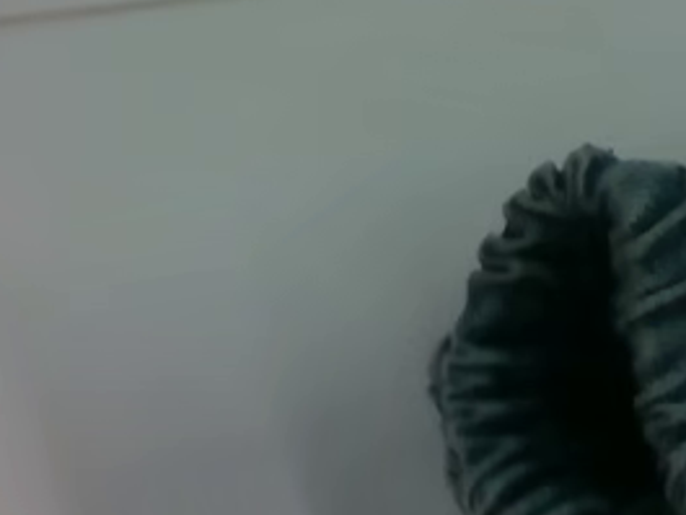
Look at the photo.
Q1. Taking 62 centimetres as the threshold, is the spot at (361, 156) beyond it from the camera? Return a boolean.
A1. False

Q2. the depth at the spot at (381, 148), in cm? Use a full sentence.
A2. The depth of the spot at (381, 148) is 31.0 centimetres.

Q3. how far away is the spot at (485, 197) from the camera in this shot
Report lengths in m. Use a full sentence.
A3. The z-distance from the camera to the spot at (485, 197) is 0.304 metres.

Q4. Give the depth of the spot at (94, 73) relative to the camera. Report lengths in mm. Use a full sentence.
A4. The spot at (94, 73) sits 318 millimetres from the camera.

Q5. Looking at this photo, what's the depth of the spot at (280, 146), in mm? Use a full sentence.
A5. The distance between the lens and the spot at (280, 146) is 308 millimetres.

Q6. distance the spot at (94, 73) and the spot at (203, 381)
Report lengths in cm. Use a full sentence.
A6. distance from the spot at (94, 73) to the spot at (203, 381) is roughly 8.1 centimetres

